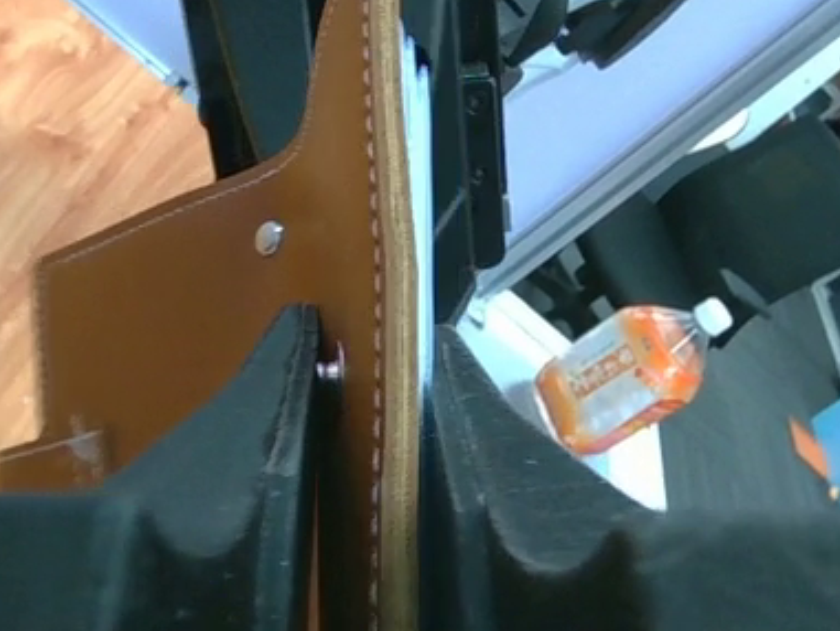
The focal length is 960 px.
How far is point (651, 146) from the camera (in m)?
0.90
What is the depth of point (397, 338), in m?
0.11
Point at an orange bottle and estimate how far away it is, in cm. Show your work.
Pixel: (625, 378)
Edges: (609, 319), (665, 413)
Size in pixels = sqrt((665 - 609)^2 + (413 - 319)^2) = 109 px
True size ≈ 10.1 cm
Distance from the camera = focal length * true size / size in pixels = 960 * 10.1 / 109 = 89.0 cm
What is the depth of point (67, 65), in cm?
78.5
